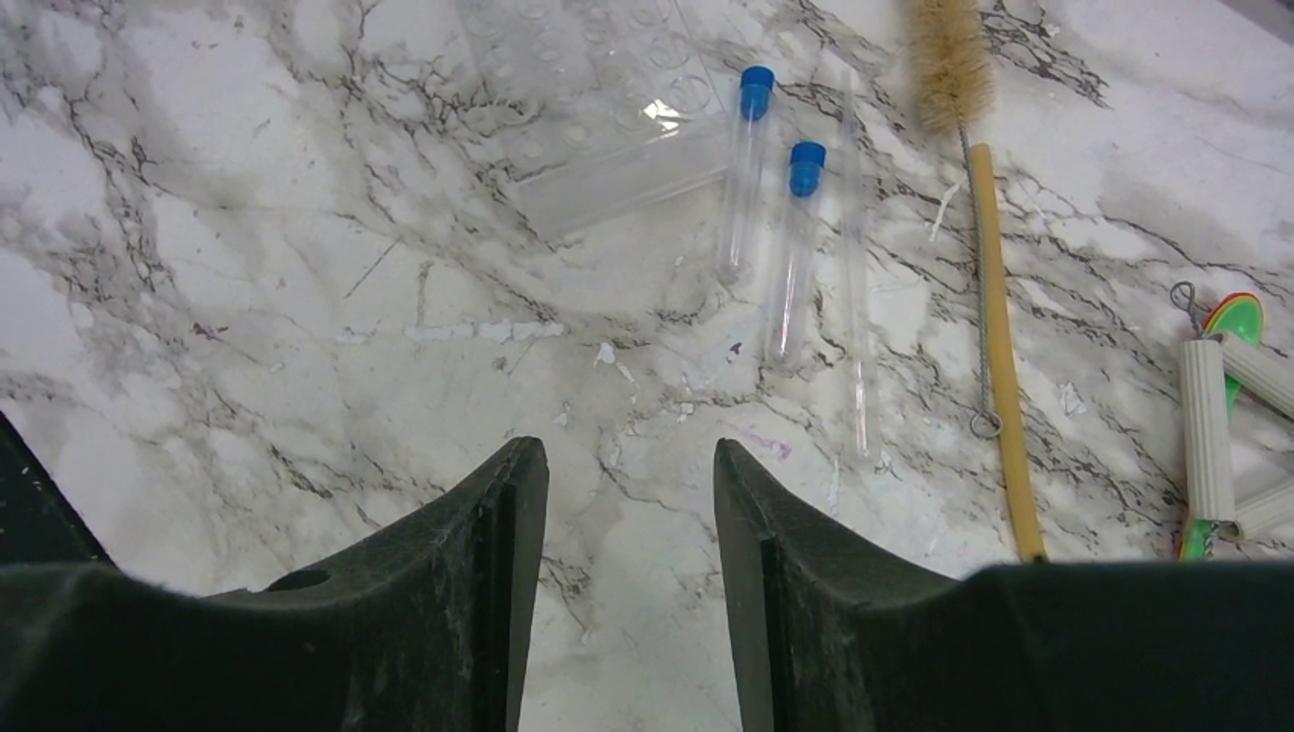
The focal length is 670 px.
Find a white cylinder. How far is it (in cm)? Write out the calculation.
Position in the image: (1210, 494)
Opposite edges: (1198, 340), (1213, 521)
Apparent span = √((1213 − 1198)² + (521 − 340)²) = 182 px
True span ≈ 5.5 cm
Depth = focal length × true span ÷ apparent span = 670 × 5.5 ÷ 182 = 20.2 cm
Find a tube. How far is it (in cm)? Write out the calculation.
Position in the image: (757, 77)
Opposite edges: (731, 285), (756, 66)
Apparent span = √((756 − 731)² + (285 − 66)²) = 220 px
True span ≈ 8.4 cm
Depth = focal length × true span ÷ apparent span = 670 × 8.4 ÷ 220 = 25.6 cm
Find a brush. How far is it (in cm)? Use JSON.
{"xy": [949, 46], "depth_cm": 23.9}
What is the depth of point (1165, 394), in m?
0.221
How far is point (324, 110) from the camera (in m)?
0.270
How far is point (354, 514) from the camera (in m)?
0.231
